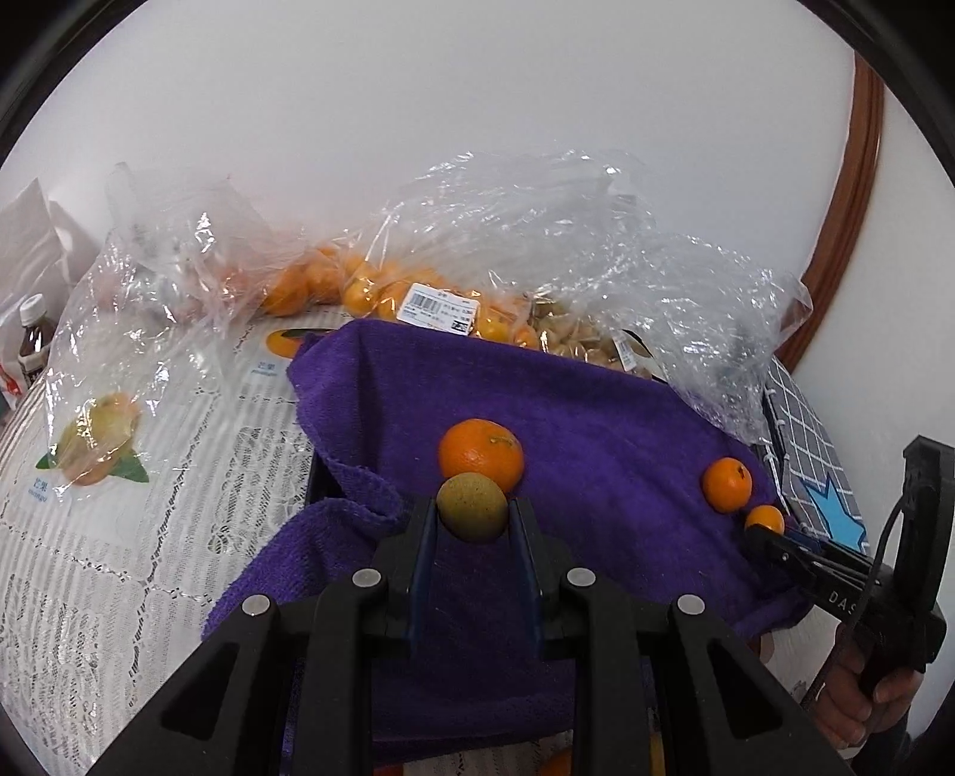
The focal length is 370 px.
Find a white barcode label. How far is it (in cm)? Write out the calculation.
Position in the image: (439, 311)
Edges: (402, 301), (476, 317)
Span in pixels = sqrt((476 - 402)**2 + (317 - 301)**2) = 76 px
Real span ~ 6.0 cm
Distance = focal length * real span / span in pixels = 370 * 6.0 / 76 = 29.2 cm
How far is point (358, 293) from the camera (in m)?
0.276
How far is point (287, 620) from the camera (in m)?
0.065
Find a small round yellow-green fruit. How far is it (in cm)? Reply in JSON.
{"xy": [472, 506], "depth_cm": 11.5}
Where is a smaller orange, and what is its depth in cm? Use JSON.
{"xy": [727, 484], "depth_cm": 21.8}
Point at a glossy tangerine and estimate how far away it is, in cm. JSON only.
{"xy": [481, 455], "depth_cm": 16.5}
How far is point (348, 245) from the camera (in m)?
0.275
